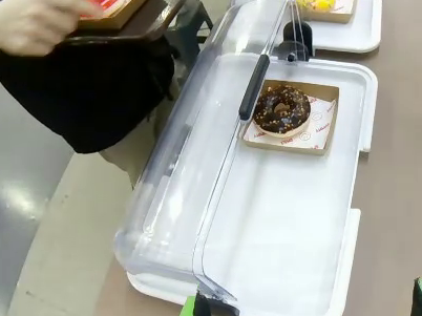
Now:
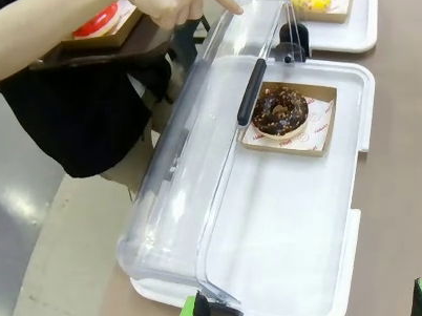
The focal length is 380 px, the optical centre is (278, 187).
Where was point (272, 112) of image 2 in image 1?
[274, 110]
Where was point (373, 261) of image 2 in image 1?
[372, 262]
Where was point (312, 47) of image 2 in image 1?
[315, 47]
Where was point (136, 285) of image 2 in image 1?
[133, 279]
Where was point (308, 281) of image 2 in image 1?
[306, 280]
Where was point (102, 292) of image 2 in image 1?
[99, 289]
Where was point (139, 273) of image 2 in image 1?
[136, 267]
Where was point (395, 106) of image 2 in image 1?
[397, 107]
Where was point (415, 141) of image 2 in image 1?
[416, 142]
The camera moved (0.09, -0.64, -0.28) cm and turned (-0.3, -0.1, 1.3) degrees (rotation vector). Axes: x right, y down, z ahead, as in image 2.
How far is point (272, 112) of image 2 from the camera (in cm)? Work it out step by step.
Match in image 1: (274, 110)
Lens distortion: small
With the camera's turn undone = (274, 110) rotated by (0.3, 0.1, -1.3) degrees = (273, 108)
Disparity in y = 108 - 112 = -4 px, too small to triangulate
Depth ≈ 60.6 cm
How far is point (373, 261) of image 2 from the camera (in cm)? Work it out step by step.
Match in image 1: (372, 262)
Lens distortion: small
With the camera's turn undone = (372, 262) rotated by (0.3, 0.1, -1.3) degrees = (374, 258)
Disparity in y = 258 - 261 = -3 px, too small to triangulate
Depth ≈ 50.9 cm
